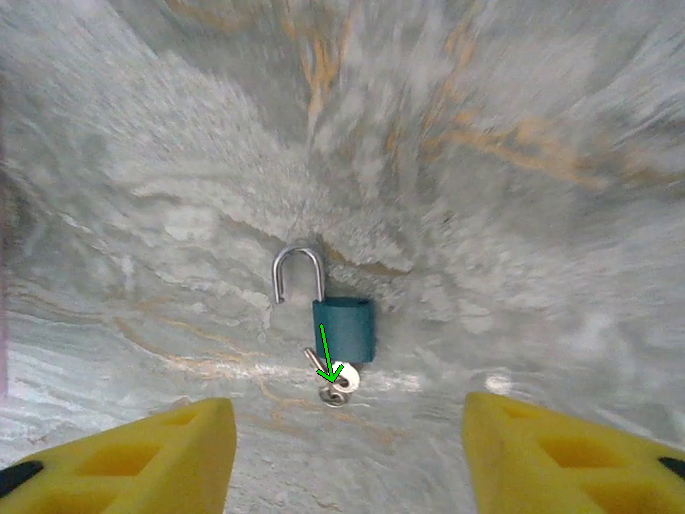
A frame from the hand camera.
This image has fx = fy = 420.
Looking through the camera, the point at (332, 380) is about 7.3 in away.
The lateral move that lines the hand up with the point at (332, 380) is 0.2 in to the left.
